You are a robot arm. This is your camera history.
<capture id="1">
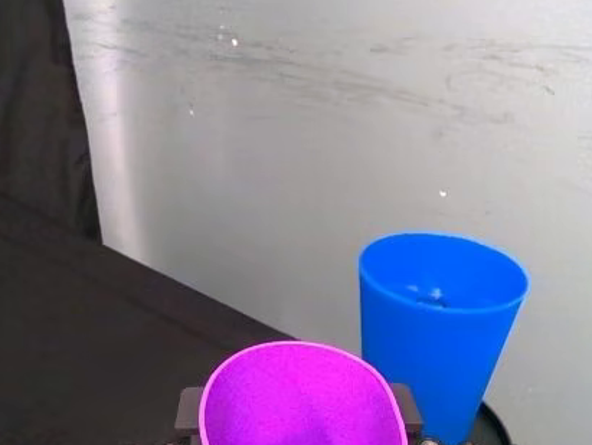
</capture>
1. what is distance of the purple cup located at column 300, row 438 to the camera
17.0 cm
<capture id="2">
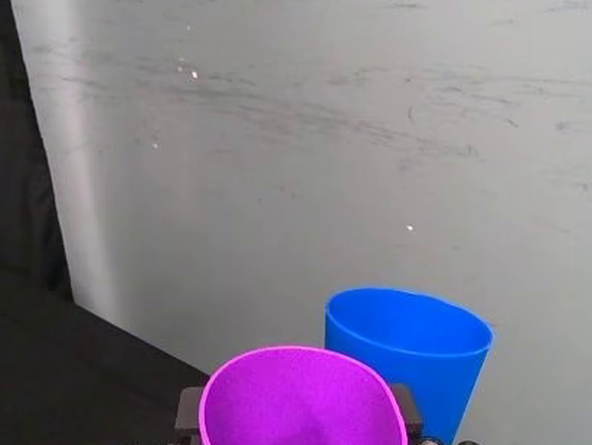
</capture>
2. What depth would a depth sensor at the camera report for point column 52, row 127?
97.3 cm
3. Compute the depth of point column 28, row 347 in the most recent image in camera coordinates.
48.4 cm
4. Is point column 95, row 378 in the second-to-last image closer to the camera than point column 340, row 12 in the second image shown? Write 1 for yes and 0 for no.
1
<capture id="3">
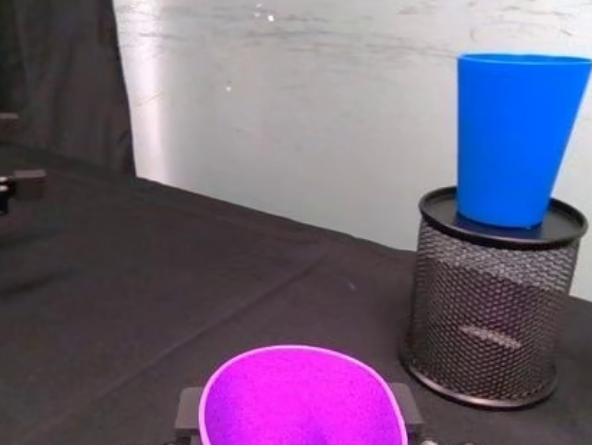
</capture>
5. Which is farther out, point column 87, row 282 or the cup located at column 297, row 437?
Point column 87, row 282
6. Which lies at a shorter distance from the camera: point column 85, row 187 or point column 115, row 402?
Point column 115, row 402
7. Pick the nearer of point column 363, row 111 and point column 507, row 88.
Point column 507, row 88
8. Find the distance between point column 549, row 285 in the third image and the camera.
28.4 cm
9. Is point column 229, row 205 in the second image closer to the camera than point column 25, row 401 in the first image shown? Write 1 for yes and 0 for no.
0
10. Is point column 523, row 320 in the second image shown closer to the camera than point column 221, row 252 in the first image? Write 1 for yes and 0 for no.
1
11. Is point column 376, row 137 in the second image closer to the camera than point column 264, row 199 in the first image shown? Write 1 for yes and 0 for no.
1
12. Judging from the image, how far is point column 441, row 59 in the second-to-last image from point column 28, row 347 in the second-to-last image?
47.8 cm
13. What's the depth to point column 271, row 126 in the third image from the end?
79.3 cm
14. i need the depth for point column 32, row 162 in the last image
74.6 cm
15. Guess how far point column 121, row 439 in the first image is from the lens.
35.6 cm
